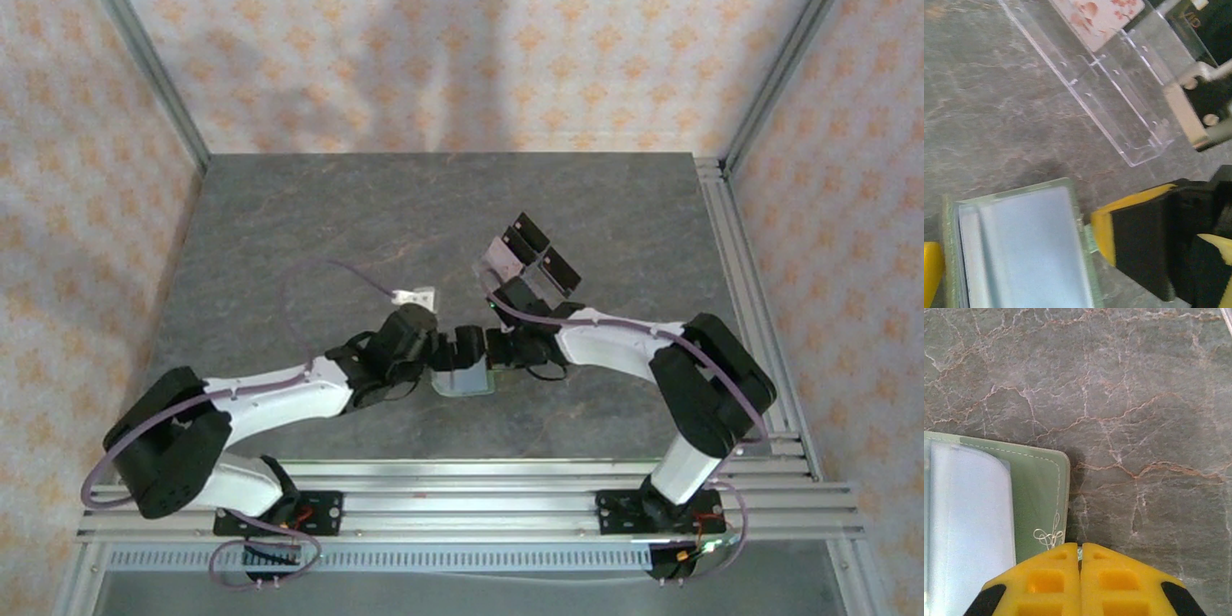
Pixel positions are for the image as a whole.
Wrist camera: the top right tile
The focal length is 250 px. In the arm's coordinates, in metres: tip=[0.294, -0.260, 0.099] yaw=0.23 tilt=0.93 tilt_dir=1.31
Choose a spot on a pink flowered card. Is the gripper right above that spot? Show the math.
Pink flowered card: pixel (1097, 16)
Where the gripper would land: (1000, 245)
Error right in the image ~ 0.060 m
Error up in the image ~ 0.184 m
Image right, in the arm's axes = (cos(yaw), sin(yaw)) = (cos(0.23), sin(0.23)) = (0.974, 0.228)
Image up, in the arm's axes = (-sin(yaw), cos(yaw)) = (-0.228, 0.974)
Move = error right * image right + error up * image up = 0.060 * (0.974, 0.228) + 0.184 * (-0.228, 0.974) = (0.016, 0.193) m
Target = tip + move = (0.294, -0.260) + (0.016, 0.193) = (0.310, -0.067) m
Length of the move = sqrt(0.016**2 + 0.193**2) = 0.194 m
Lined up (within 0.02 m)? 0.194 >= 0.02, so no
